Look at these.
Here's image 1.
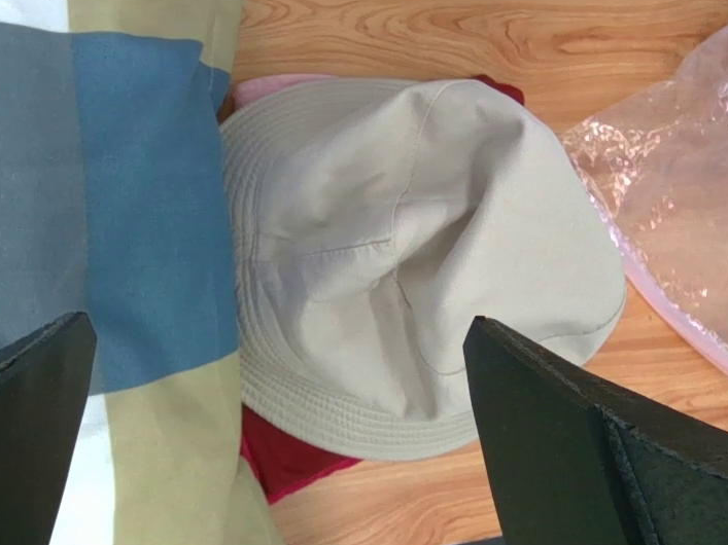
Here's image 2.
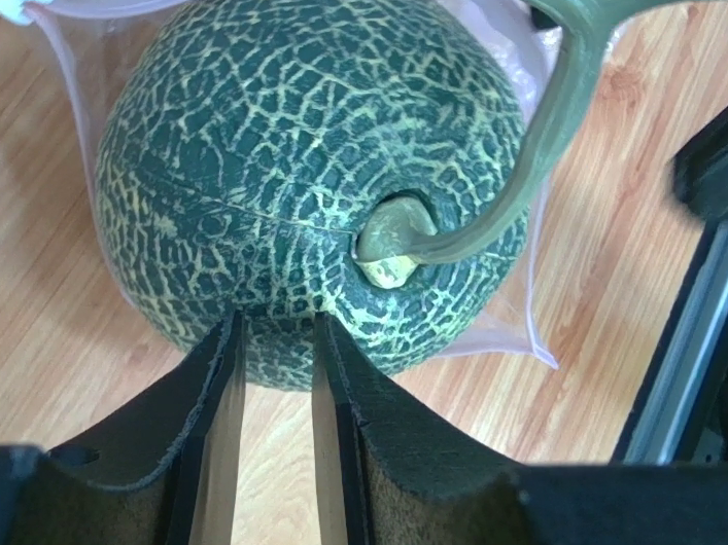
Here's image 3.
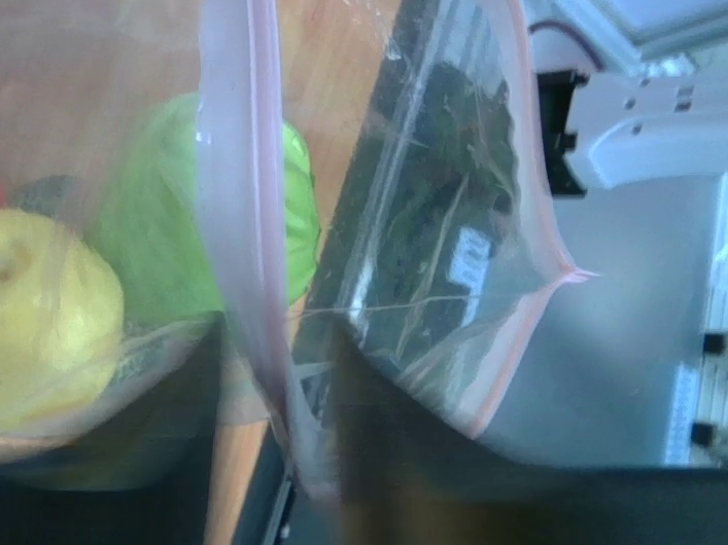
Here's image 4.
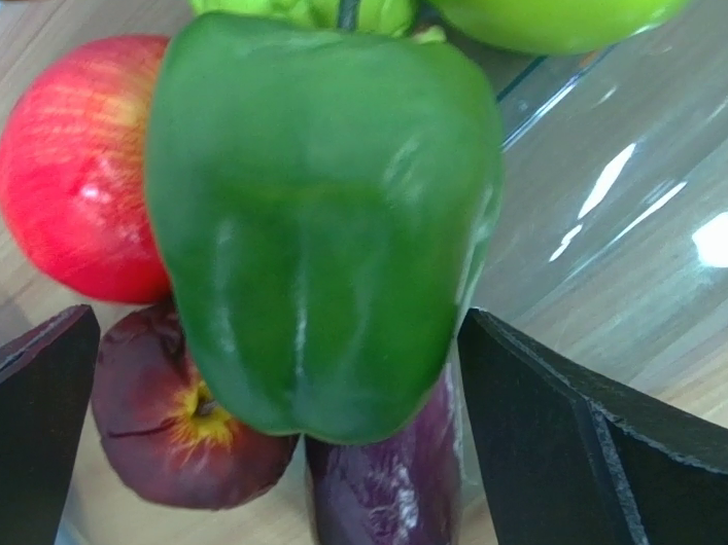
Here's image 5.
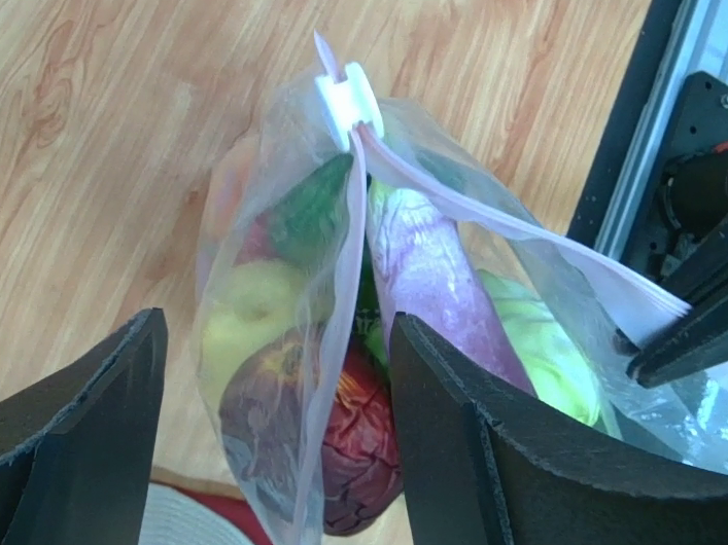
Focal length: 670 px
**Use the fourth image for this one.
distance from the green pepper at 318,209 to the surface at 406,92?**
2.5 centimeters

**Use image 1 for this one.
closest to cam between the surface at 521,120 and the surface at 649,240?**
the surface at 521,120

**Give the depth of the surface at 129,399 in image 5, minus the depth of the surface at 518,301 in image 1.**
-22.7 centimeters

